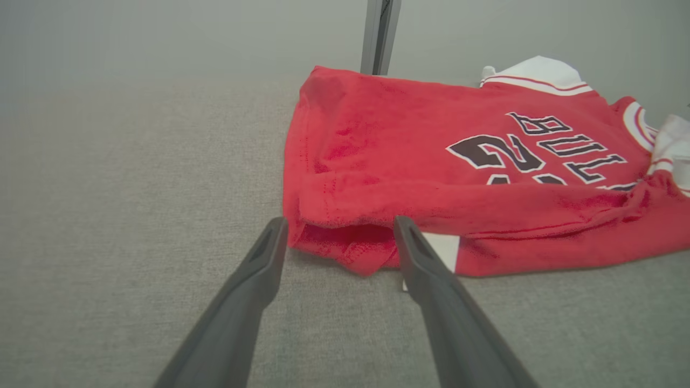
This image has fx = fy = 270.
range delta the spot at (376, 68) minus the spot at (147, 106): 15.7 inches
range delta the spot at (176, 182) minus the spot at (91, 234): 1.3 inches
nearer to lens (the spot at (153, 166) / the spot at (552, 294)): the spot at (552, 294)
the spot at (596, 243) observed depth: 6.1 inches
